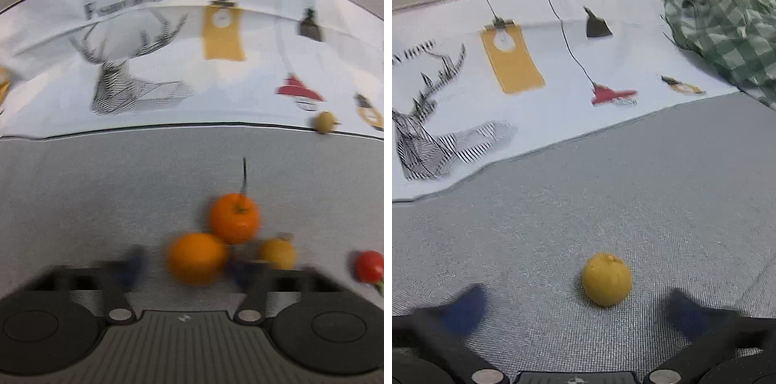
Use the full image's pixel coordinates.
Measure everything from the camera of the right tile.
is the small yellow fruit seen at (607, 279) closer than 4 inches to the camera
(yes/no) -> No.
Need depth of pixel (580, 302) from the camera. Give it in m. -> Around 0.141 metres.
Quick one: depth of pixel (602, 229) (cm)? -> Around 18.6 centimetres.
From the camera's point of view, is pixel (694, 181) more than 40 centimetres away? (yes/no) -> No.
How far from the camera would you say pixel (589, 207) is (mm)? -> Around 203 millimetres.
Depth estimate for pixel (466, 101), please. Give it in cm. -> Around 32.9 centimetres.
